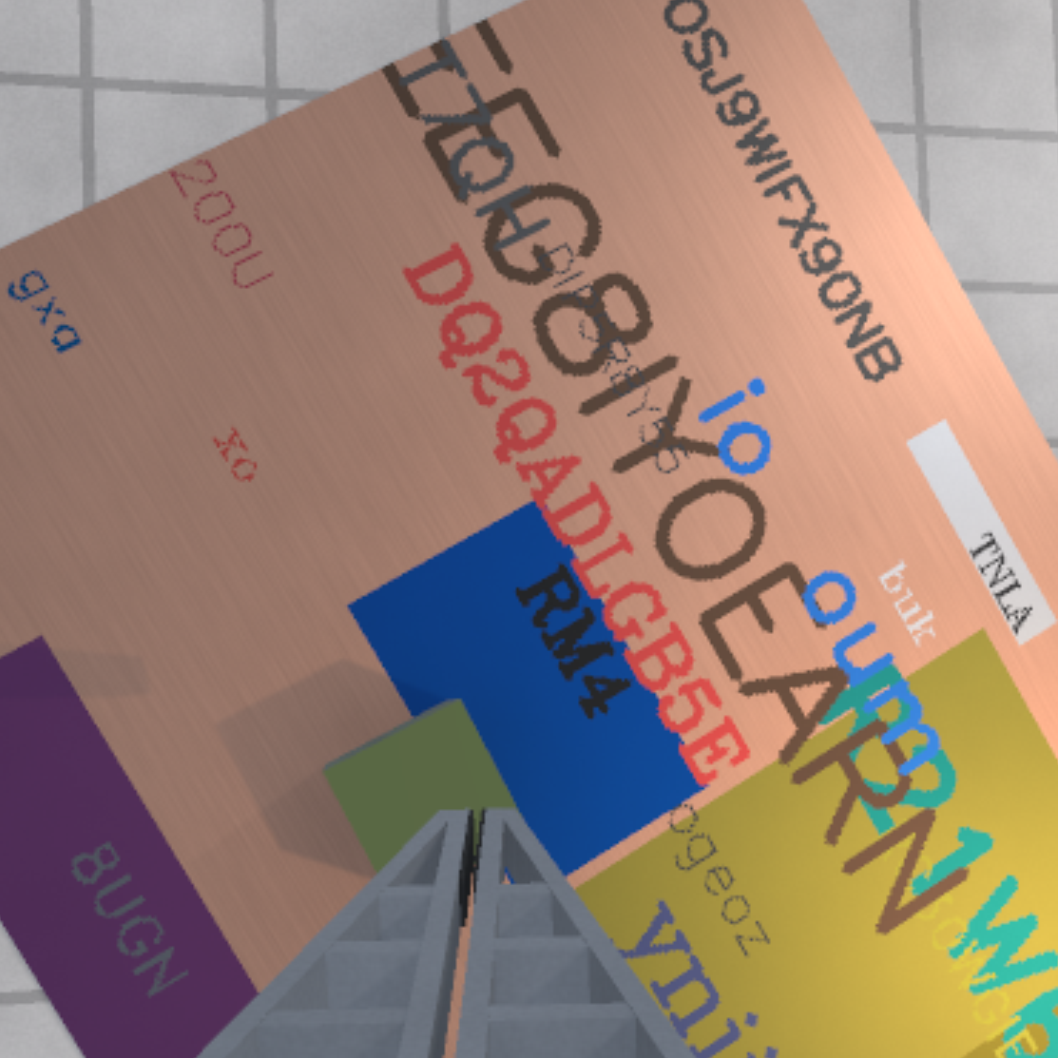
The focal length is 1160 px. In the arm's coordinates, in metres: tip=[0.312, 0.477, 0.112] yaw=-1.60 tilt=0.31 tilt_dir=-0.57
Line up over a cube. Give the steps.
Cube: at (414, 779)
Spot straight below the gripper: (447, 802)
Gap right in the picture ≈ -0.006 m
Gap up in the picture ≈ 0.005 m
Picture right, in the arm's axes = (cos(yaw), sin(yaw)) = (cos(-1.60), sin(-1.60)) = (-0.029, -1.000)
Picture up, in the arm's axes = (-sin(yaw), cos(yaw)) = (1.000, -0.029)
Move = gap right * picture right + gap up * picture up = -0.006 * (-0.029, -1.000) + 0.005 * (1.000, -0.029) = (0.005, 0.006) m
Target = tip + move = (0.312, 0.477) + (0.005, 0.006) = (0.317, 0.483) m
Distance to move = sqrt(0.005^2 + 0.006^2) = 0.008 m
Lined up already (within 0.02 m)? 0.008 < 0.02, so yes
